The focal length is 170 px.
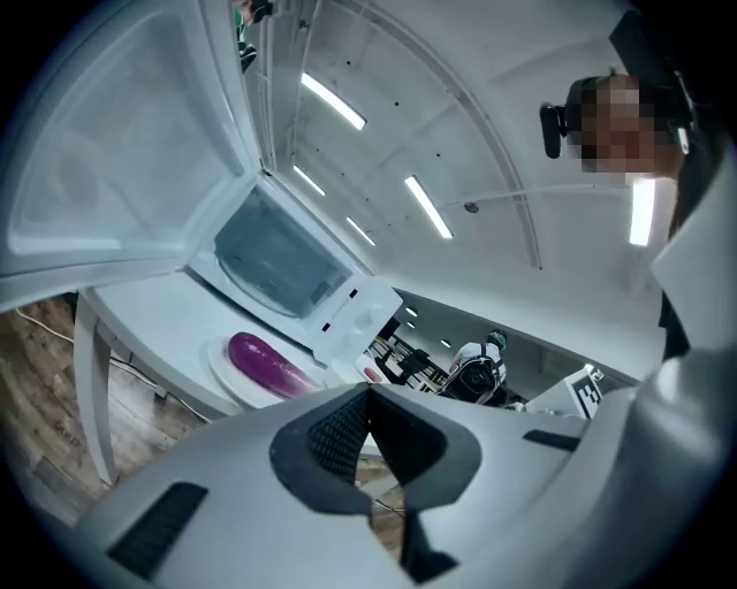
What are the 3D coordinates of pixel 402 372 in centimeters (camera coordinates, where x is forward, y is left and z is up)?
(274.7, -59.5, -125.0)

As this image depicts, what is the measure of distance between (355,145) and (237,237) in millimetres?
4185

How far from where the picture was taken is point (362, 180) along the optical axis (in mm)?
4064

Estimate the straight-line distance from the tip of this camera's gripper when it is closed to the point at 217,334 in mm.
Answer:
255

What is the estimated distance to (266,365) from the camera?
18.9 centimetres

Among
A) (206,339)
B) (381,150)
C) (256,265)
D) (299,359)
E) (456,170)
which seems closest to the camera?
(206,339)

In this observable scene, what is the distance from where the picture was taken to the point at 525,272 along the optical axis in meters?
2.542

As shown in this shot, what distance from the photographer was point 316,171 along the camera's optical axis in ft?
16.005

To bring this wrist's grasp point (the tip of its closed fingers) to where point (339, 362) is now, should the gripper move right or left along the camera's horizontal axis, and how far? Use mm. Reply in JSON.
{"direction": "left", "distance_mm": 69}

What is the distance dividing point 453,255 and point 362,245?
2.993 m

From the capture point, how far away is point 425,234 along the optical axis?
13.920 ft

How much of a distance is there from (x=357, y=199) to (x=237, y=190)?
17.939 feet

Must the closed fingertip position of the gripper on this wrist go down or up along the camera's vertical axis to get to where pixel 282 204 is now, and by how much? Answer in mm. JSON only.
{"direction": "up", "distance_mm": 235}

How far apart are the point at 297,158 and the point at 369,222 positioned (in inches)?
132.20

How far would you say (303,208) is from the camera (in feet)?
1.016

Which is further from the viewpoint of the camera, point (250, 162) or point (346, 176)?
point (346, 176)

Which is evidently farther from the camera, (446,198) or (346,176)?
(346,176)

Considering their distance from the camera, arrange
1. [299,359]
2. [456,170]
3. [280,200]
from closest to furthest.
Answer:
[280,200] → [299,359] → [456,170]

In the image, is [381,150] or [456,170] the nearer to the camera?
[456,170]

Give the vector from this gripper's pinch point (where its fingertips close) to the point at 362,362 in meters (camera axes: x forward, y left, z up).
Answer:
(0.560, 0.027, -0.209)

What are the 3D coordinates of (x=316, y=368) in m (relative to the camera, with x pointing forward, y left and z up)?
(0.363, 0.113, -0.158)

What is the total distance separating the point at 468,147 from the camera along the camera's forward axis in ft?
6.025

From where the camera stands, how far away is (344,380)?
29.5 centimetres

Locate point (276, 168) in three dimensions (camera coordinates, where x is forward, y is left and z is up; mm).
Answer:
(4318, 2804, 4046)

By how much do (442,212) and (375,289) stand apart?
3661 mm

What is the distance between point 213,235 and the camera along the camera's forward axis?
25.7cm

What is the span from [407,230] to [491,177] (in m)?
2.780
